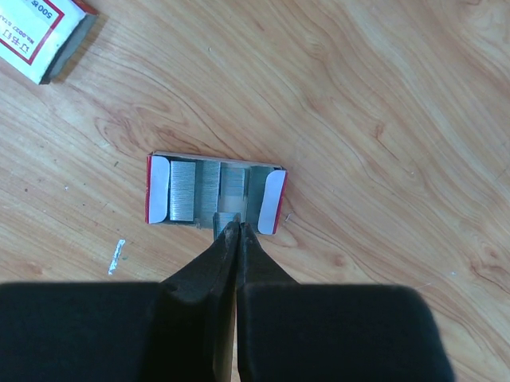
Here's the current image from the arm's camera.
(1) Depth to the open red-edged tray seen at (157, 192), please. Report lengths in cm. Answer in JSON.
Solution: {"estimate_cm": 16.0}
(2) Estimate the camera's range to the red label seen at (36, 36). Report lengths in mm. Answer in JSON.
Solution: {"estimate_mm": 126}
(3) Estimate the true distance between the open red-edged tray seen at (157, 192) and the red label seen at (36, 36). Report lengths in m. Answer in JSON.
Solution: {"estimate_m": 0.083}
